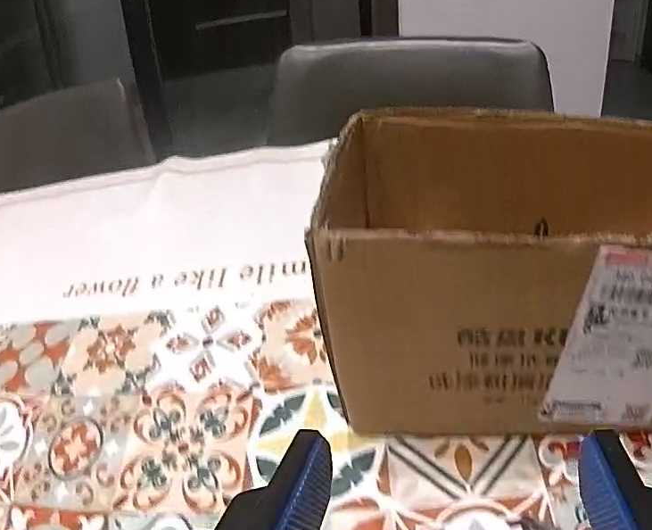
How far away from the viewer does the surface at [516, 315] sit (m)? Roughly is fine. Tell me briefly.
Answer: Close to 0.24 m.
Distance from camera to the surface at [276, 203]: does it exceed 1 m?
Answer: No
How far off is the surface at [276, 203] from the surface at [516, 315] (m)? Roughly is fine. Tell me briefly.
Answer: approx 0.37 m
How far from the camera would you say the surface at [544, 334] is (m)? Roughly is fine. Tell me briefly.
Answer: 0.25 m or so.
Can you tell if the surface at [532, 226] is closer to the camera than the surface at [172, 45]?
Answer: Yes
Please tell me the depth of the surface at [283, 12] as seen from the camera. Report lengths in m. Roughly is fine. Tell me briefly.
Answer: Roughly 3.05 m from the viewpoint.
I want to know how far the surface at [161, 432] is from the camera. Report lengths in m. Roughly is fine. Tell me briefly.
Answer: 0.36 m or so.
